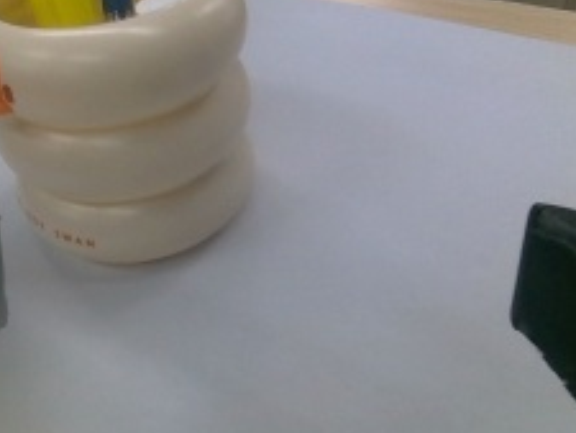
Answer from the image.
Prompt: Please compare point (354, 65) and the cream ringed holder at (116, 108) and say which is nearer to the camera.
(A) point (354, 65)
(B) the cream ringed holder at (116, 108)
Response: B

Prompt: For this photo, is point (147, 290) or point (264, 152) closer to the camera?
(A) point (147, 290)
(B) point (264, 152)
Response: A

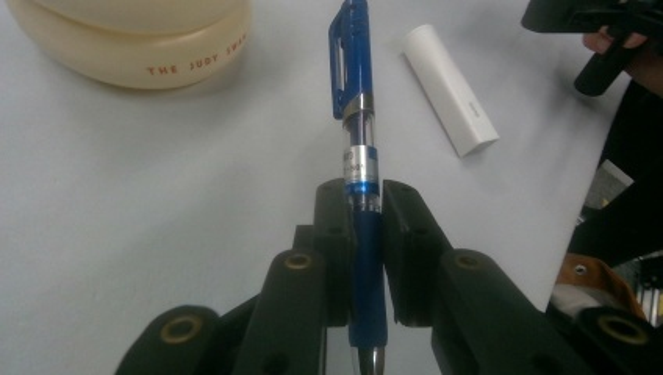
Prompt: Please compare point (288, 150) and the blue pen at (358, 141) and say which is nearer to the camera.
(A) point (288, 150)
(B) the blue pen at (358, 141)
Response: B

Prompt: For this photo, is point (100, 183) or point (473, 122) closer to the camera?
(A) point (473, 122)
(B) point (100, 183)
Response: B

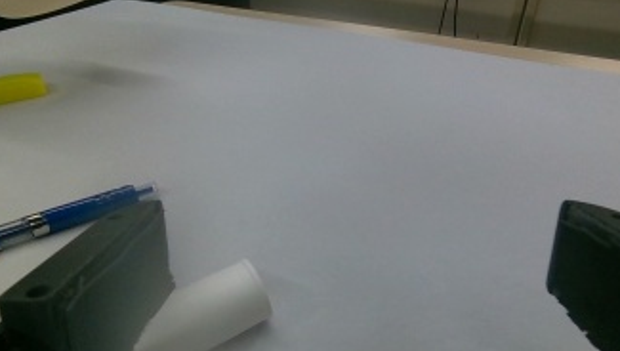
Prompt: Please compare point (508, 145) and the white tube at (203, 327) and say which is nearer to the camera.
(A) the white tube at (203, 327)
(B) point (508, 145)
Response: A

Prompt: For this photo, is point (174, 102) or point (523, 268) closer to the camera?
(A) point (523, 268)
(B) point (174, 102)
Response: A

